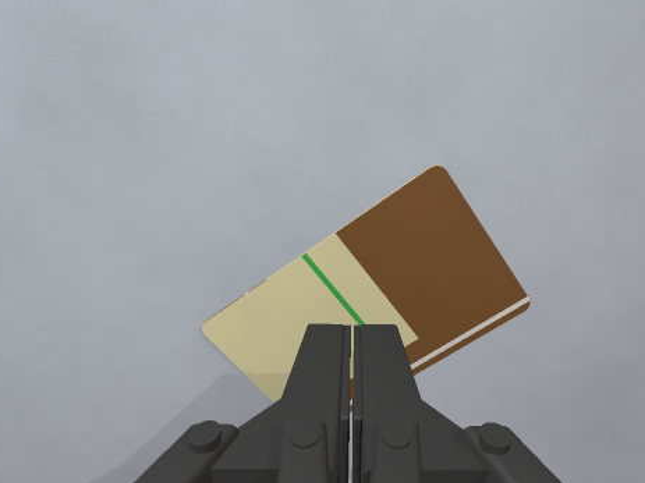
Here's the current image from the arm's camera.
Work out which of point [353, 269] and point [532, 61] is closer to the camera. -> point [532, 61]
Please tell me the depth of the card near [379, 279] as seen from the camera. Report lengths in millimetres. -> 108 mm
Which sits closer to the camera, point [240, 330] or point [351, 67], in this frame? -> point [351, 67]
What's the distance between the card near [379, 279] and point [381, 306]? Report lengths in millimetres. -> 9 mm
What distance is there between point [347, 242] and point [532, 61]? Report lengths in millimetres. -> 66 mm
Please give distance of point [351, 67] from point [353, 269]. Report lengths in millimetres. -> 54 mm
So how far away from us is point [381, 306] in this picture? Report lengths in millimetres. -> 112 mm
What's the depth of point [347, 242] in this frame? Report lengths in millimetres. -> 105 mm
